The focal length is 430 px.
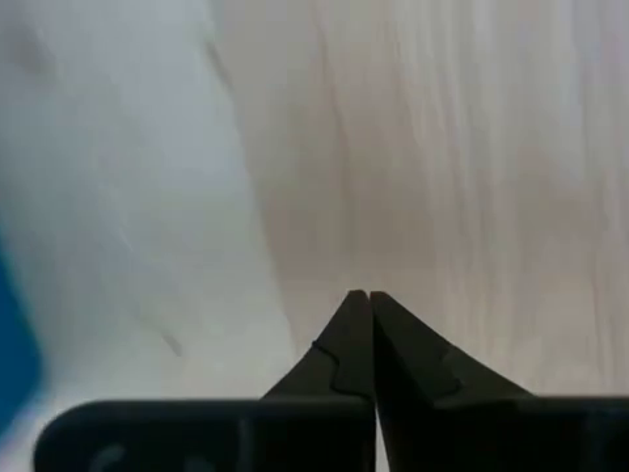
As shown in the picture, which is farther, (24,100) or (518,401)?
(24,100)

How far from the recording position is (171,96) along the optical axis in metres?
0.13

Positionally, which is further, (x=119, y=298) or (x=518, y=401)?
(x=119, y=298)

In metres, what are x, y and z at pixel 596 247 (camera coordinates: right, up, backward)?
(0.088, -0.003, -0.128)

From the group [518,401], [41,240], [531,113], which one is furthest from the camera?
[41,240]

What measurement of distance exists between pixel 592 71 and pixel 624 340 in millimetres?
86

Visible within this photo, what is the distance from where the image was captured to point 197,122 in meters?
0.13

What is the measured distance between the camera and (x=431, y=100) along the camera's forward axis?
0.12m

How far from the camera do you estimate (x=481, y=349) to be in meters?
0.14

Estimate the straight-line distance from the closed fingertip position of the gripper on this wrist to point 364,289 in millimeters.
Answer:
28

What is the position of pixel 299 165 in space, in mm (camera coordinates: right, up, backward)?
(-4, 21, -130)

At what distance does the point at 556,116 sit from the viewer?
121mm

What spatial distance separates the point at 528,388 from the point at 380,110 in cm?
10.5

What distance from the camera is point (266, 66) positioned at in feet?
0.41

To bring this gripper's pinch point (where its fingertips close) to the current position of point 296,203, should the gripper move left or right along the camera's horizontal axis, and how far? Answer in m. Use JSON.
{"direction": "left", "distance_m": 0.020}

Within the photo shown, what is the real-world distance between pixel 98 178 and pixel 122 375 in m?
0.07

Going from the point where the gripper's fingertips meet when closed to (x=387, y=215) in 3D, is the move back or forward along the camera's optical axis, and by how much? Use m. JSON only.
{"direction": "forward", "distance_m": 0.022}

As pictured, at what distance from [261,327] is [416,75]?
3.65 inches

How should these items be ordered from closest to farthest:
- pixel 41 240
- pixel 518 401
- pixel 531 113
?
pixel 518 401 < pixel 531 113 < pixel 41 240

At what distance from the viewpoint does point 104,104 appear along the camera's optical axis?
131 millimetres

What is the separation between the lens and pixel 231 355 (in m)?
0.15

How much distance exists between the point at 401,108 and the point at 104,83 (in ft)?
0.29

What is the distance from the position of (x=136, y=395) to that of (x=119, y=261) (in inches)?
1.95

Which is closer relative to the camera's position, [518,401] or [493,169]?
[518,401]

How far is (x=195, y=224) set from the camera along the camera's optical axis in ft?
0.45

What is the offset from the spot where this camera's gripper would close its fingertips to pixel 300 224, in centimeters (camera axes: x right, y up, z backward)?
(-1.9, 2.3, -2.5)

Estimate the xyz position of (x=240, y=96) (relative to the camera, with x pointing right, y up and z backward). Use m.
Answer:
(-0.022, 0.041, -0.127)
